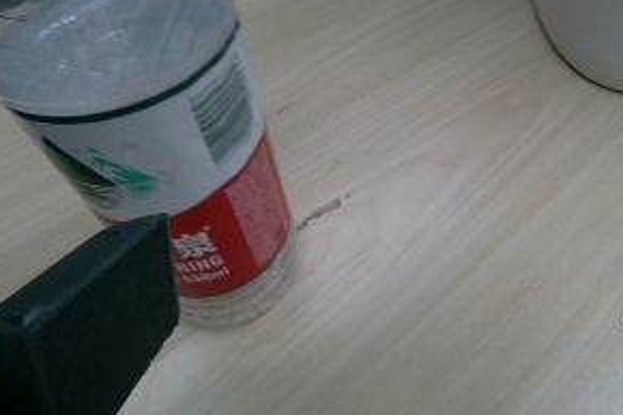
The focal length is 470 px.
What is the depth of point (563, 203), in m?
0.244
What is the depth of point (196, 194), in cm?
13.2
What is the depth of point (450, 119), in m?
0.288
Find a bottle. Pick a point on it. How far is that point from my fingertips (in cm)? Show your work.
Where the fingertips would meet: pixel (400, 229), depth ≈ 11.4 cm
Bottle: pixel (91, 24), depth ≈ 9.2 cm
Ahead = object depth - fingertip depth = 9.2 - 11.4 = -2.2 cm
Right of the fingertips ≈ -6.3 cm
Down from the fingertips ≈ -4.2 cm
Total distance = √(ahead² + right² + down²) = √((-2.2)² + (-6.3)² + (-4.2)²) = 7.9 cm
